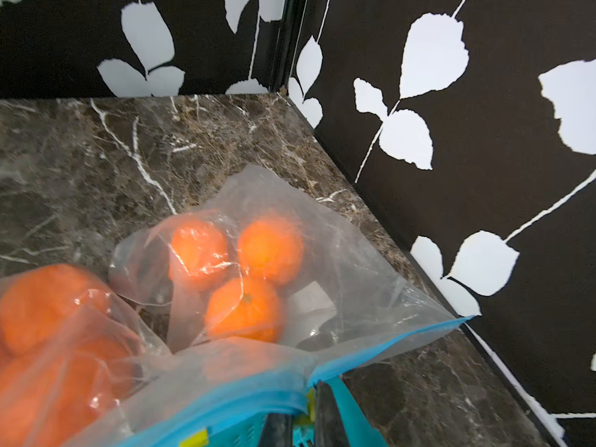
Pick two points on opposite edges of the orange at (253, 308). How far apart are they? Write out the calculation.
Actual span ≈ 6.8 cm
Endpoints: (207, 306), (282, 310)
Apparent span = sqrt((282 - 207)^2 + (310 - 306)^2) = 75 px
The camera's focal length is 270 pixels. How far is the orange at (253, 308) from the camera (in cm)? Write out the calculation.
Distance = focal length * actual span / apparent span = 270 * 6.8 / 75 = 24.5 cm
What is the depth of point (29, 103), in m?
0.379
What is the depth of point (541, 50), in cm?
27.2
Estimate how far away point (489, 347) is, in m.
0.397
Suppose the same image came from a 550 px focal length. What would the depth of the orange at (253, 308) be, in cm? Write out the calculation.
Distance = focal length * actual span / apparent span = 550 * 6.8 / 75 = 49.9 cm
